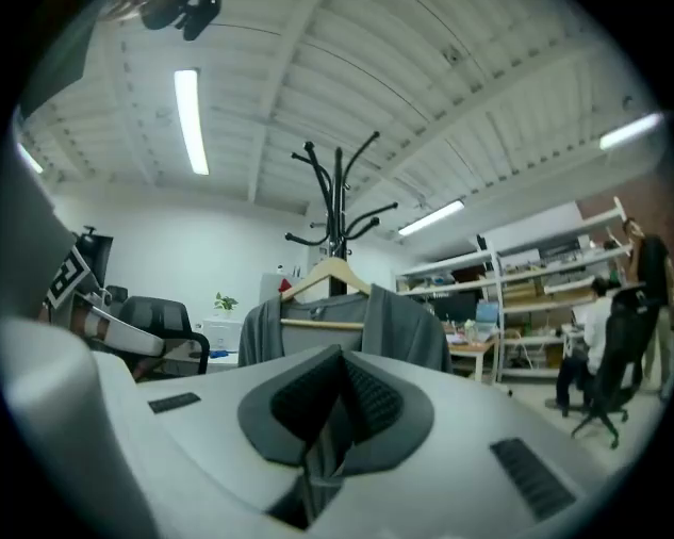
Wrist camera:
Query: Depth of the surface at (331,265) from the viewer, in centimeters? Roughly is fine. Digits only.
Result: 36
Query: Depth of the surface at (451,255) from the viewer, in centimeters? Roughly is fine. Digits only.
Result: 347
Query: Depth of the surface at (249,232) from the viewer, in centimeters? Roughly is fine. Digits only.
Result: 212
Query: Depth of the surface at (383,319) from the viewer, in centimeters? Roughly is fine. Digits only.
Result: 27
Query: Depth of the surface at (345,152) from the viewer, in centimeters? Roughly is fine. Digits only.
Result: 160
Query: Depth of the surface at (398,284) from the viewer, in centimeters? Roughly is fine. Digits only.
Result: 317
